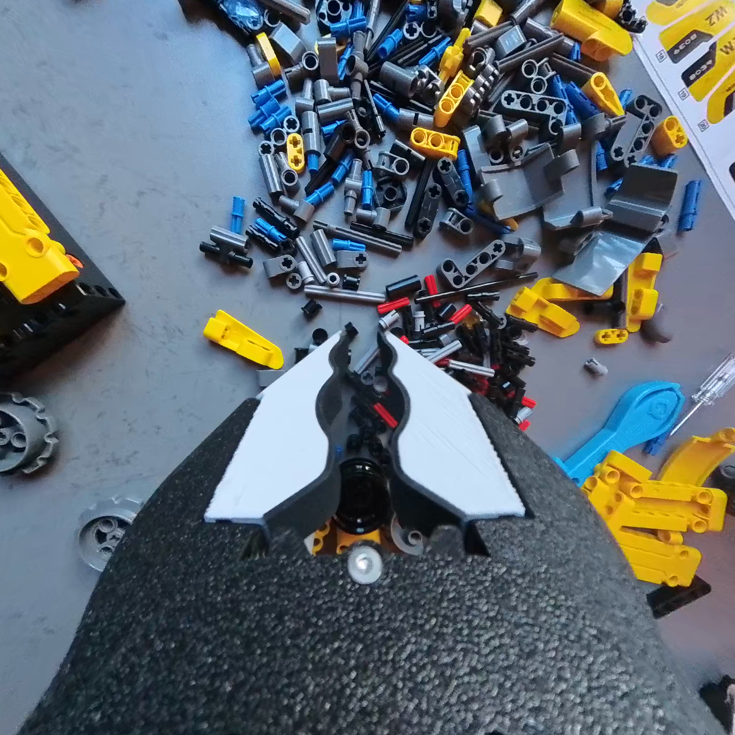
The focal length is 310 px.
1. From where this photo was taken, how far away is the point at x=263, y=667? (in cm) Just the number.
4.1
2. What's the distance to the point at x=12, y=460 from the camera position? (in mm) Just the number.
146
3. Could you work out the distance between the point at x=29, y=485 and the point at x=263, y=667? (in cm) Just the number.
19.5
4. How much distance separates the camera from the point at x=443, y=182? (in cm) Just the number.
14.3
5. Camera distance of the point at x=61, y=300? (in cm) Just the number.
12.4
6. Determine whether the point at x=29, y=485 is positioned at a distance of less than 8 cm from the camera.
no
